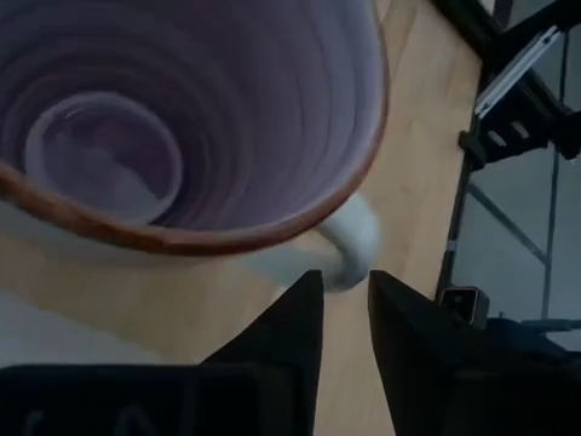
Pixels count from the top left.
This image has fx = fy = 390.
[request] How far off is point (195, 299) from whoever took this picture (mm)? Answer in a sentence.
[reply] Point (195, 299) sits about 316 millimeters away.
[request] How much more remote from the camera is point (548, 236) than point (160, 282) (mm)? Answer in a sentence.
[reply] The gap is 2331 millimeters.
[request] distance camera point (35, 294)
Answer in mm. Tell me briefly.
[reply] About 259 millimeters.
